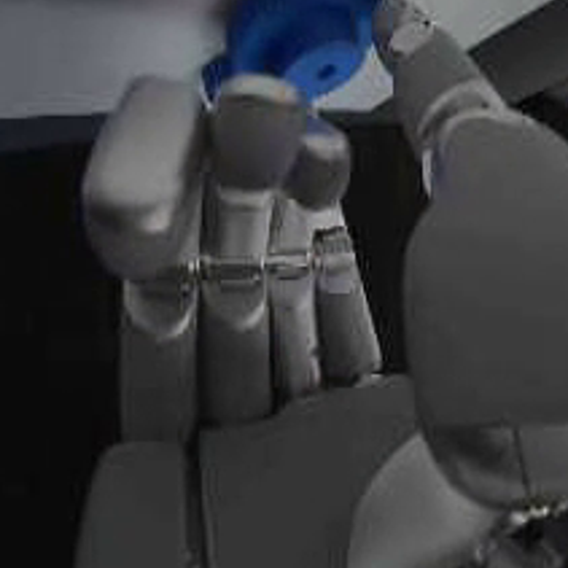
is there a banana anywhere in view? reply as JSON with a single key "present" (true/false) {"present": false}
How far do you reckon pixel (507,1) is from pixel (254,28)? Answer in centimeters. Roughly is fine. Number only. 15
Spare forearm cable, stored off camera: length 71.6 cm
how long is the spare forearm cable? 71.6 cm
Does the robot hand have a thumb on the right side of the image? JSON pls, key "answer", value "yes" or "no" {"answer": "yes"}
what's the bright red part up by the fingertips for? It's blue, not red; purpose unclear
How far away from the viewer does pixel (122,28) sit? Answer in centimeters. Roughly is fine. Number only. 10
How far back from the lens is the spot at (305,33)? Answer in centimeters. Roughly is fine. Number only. 11
